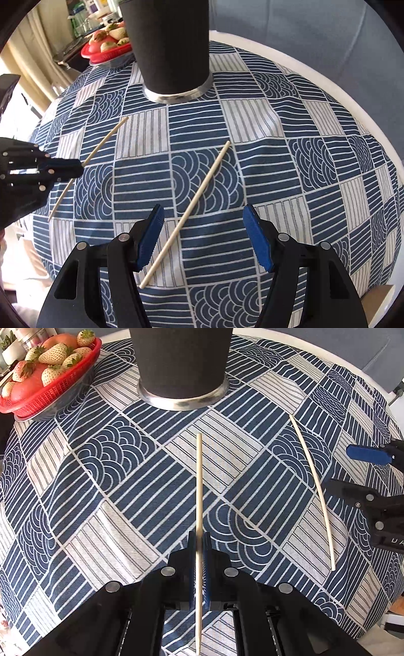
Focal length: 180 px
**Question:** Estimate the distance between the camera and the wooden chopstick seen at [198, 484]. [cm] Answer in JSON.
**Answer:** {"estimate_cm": 13.8}

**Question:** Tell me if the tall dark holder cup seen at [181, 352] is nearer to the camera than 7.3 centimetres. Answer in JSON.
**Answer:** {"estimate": false}

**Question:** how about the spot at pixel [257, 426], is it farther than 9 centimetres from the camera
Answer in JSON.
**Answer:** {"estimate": true}

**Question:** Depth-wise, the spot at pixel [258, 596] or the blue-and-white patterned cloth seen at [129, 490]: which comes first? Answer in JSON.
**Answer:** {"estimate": "spot at pixel [258, 596]"}

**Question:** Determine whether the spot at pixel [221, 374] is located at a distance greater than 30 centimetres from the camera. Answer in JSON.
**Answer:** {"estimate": false}

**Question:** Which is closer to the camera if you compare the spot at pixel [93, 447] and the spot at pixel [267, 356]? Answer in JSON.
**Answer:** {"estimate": "spot at pixel [93, 447]"}

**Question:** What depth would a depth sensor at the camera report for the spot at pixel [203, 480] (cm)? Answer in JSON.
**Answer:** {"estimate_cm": 16.0}

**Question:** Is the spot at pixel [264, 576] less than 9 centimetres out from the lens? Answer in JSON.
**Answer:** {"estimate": false}

